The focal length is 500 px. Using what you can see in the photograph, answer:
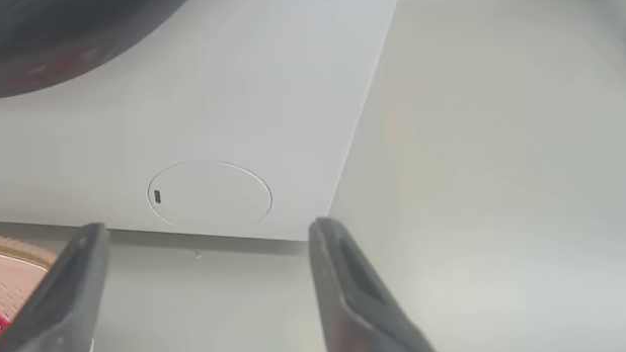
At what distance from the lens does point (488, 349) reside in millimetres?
441

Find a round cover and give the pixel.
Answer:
[210, 193]

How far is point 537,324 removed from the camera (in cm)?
45.7

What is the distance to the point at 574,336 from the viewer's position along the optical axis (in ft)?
1.472

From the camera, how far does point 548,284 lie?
0.481 metres

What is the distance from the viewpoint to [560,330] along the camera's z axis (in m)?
0.453
